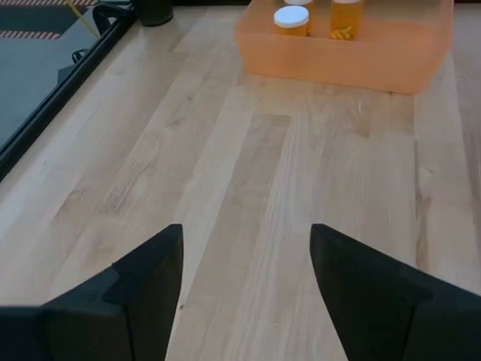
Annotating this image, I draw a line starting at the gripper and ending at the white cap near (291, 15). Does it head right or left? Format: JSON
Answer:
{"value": "right"}
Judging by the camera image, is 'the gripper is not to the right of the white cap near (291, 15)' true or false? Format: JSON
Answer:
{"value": "true"}
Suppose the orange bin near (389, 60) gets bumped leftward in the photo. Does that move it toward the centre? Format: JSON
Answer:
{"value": "yes"}
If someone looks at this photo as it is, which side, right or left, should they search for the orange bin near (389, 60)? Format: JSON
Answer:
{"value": "right"}
